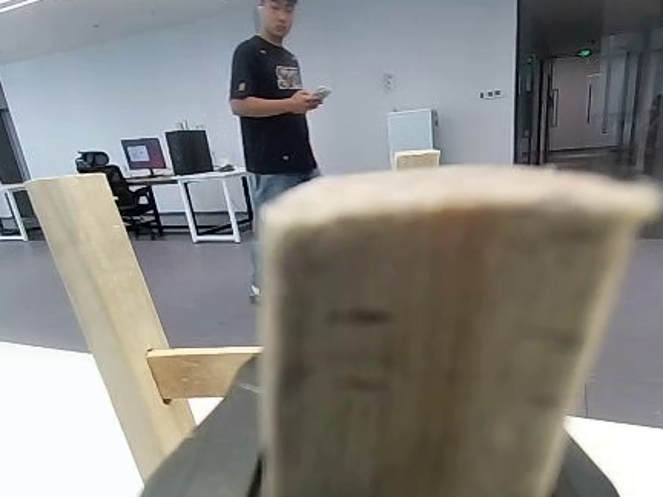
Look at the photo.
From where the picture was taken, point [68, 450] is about 39.2 cm away.
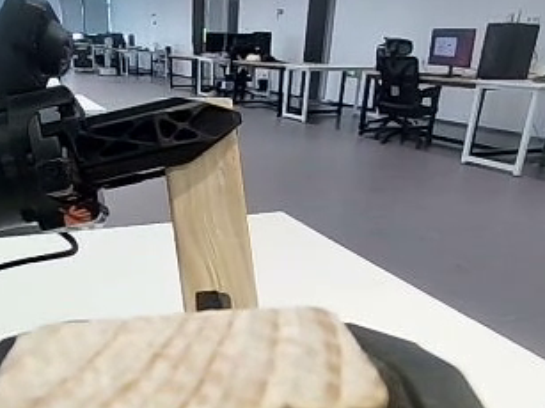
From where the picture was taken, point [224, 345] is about 7.0 cm away.
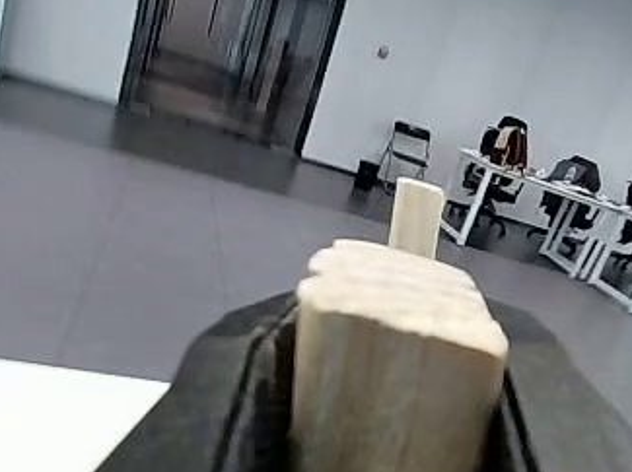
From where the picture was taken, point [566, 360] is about 6.6 cm away.
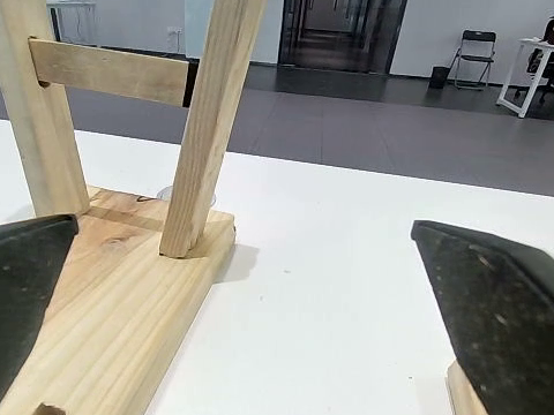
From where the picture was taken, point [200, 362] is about 19.0 cm away.
